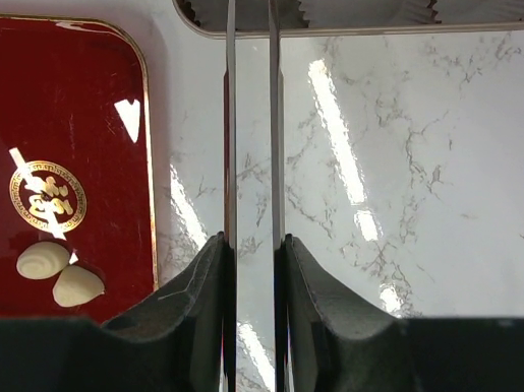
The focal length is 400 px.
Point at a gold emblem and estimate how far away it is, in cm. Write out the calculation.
Position in the image: (49, 197)
Edges: (19, 167), (76, 225)
Size in the image = sqrt((76 - 19)^2 + (225 - 167)^2) = 81 px
True size: about 5.5 cm
Distance from the camera = focal length * true size / size in the image = 400 * 5.5 / 81 = 27.2 cm
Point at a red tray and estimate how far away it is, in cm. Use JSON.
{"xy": [46, 93], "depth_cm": 25.5}
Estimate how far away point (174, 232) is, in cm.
29.0
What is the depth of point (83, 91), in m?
0.253
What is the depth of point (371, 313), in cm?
7.8
